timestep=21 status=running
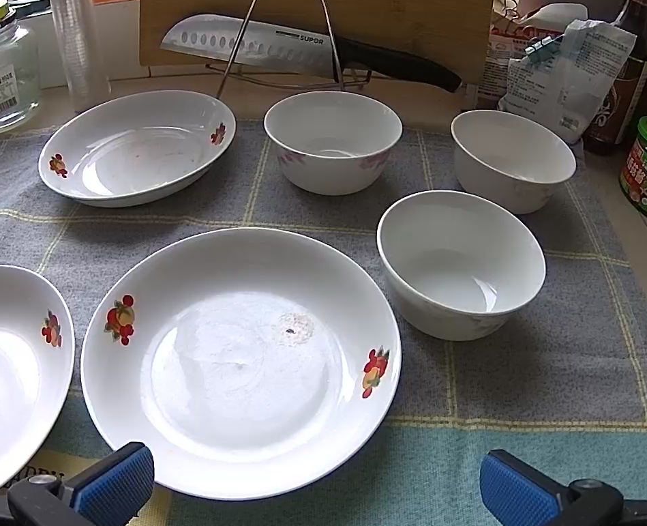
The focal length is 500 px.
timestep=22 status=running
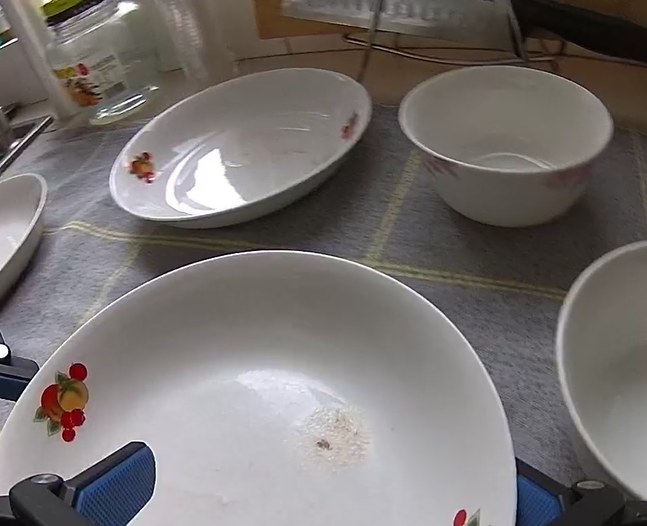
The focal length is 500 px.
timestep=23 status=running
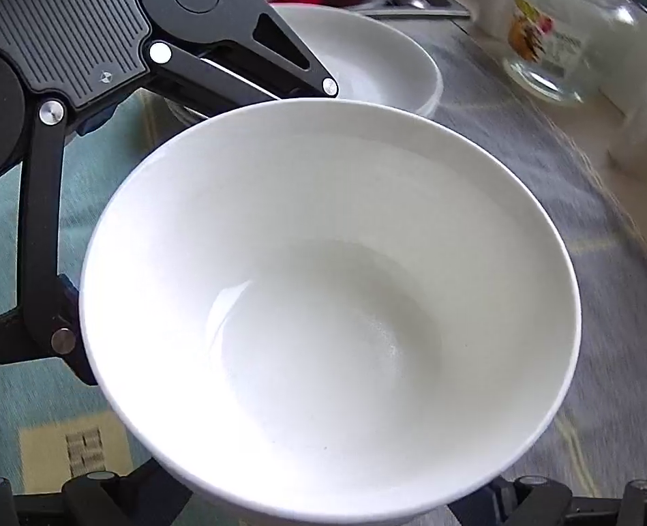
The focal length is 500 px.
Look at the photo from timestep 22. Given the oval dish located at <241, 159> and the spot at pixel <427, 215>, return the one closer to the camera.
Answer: The spot at pixel <427, 215>.
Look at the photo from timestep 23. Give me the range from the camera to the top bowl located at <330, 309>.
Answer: The top bowl located at <330, 309> sits about 14.1 centimetres away.
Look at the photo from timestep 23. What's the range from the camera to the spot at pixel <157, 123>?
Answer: It's roughly 32.5 centimetres from the lens.
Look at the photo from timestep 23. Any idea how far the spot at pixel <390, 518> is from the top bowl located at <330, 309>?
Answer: roughly 7.3 centimetres
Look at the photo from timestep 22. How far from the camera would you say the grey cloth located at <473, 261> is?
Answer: Somewhere near 24.8 centimetres.
